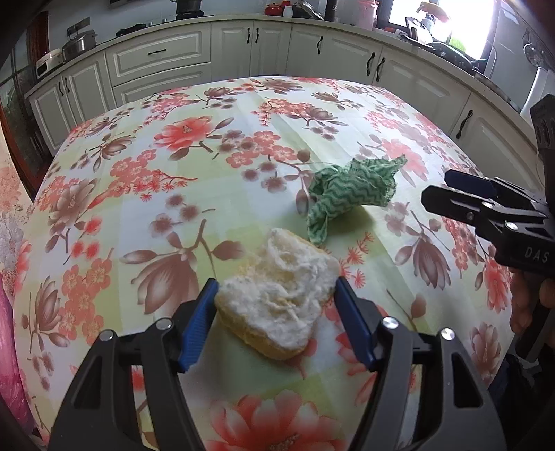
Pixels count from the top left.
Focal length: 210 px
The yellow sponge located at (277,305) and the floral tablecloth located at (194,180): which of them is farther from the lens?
The floral tablecloth.

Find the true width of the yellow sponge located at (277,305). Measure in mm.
46 millimeters.

